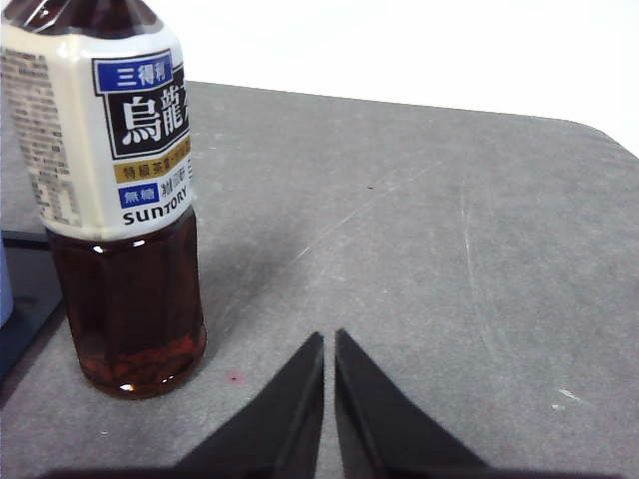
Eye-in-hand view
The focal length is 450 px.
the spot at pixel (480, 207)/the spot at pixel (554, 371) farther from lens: The spot at pixel (480, 207).
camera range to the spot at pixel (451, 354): 279 millimetres.
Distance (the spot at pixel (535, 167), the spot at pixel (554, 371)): 333 millimetres.
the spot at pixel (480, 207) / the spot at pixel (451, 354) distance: 207 millimetres.
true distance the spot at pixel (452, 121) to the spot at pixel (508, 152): 113 millimetres.
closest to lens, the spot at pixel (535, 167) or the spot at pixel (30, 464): The spot at pixel (30, 464).
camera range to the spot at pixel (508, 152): 575 millimetres.
